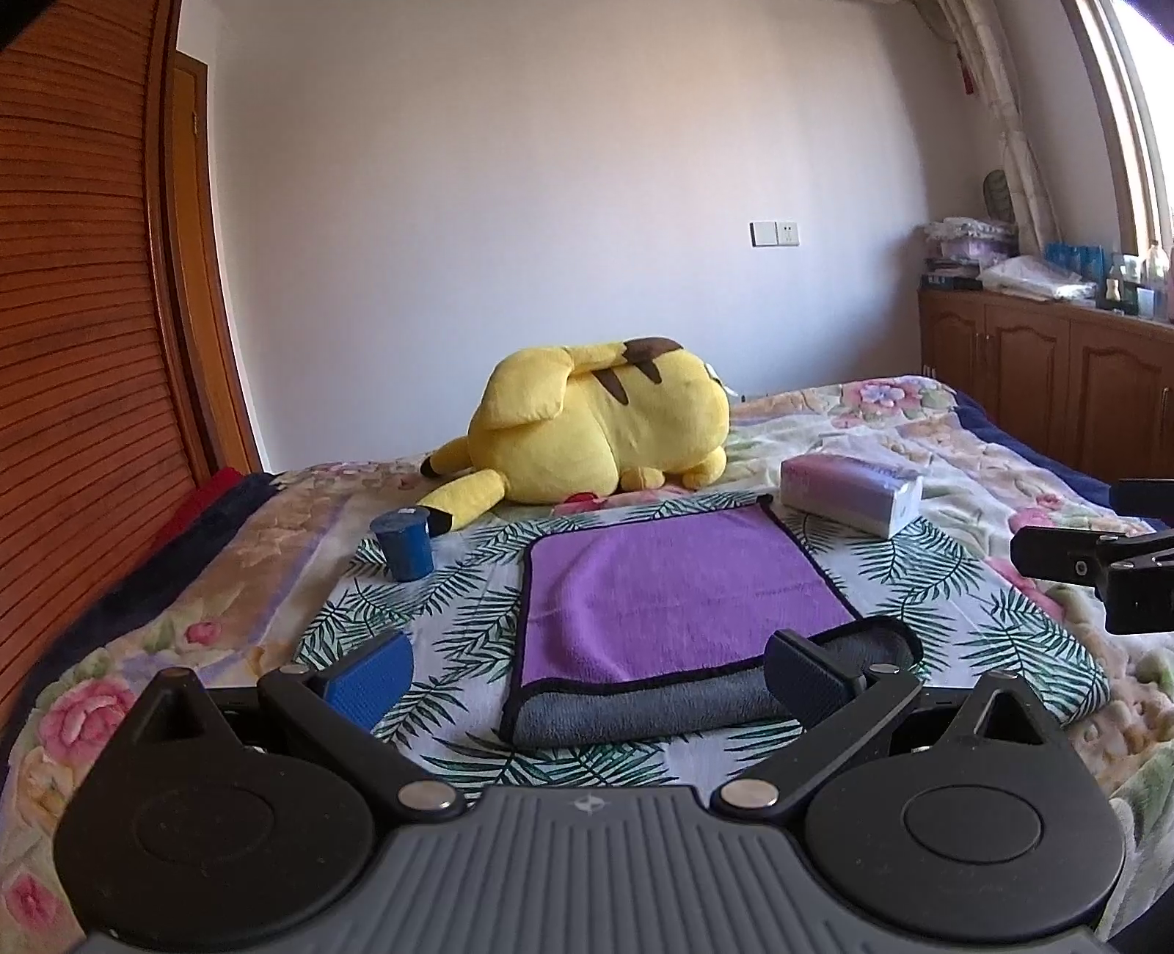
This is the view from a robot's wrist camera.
Q1. Suppose the yellow plush toy is pushed on its left side, camera view. Does it slide toward the blue cup?
A) no
B) yes
A1. A

Q2. Would the yellow plush toy fit inside a box that only just holds the tissue pack?
A) no
B) yes
A2. A

Q3. Pushing the tissue pack from its left side in the image, would it travel toward the edge or the middle of the photo?
A) the middle
B) the edge
A3. B

Q4. Which direction, right or left as seen by the camera, moves the tissue pack horizontally farther from the blue cup?
A) right
B) left
A4. A

